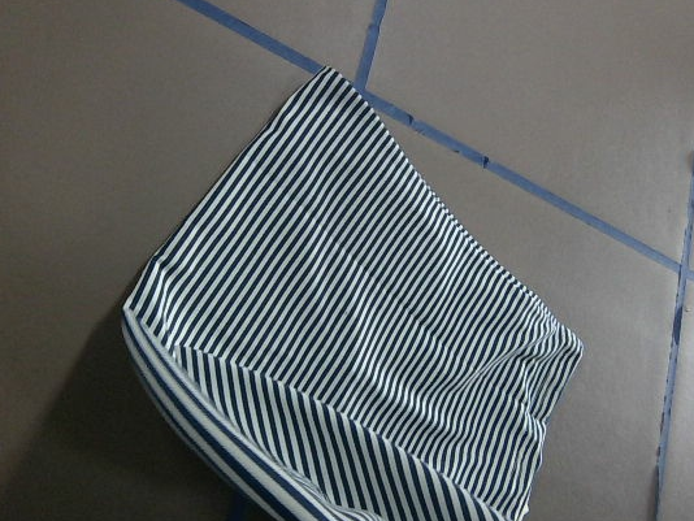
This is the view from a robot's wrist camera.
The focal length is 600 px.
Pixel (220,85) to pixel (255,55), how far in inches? approx. 1.4 inches
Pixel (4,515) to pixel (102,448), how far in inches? approx. 2.2 inches
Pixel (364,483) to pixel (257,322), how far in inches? approx. 4.7 inches
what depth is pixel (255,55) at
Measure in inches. approx. 16.3 inches
